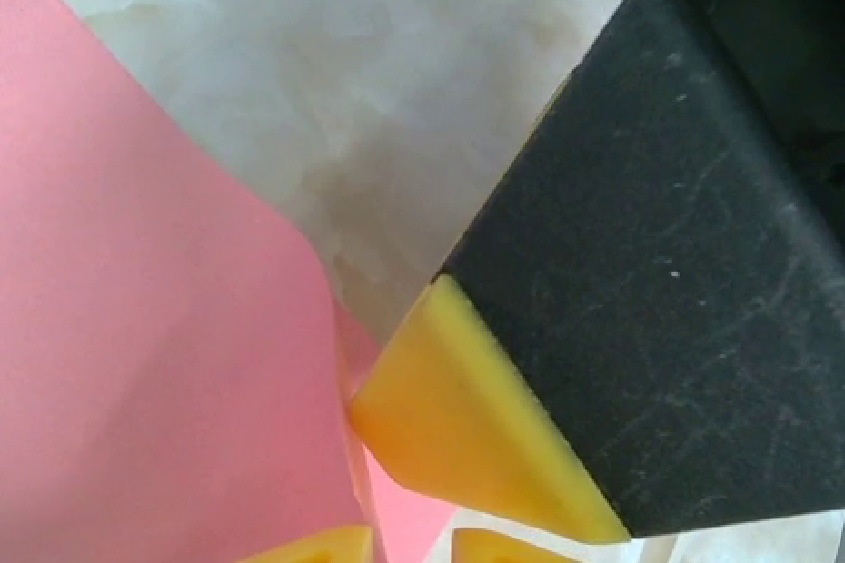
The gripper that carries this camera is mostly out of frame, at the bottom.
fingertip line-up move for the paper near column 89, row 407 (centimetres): left 5.3, then up 0.5
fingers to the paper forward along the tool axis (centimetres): 2.7
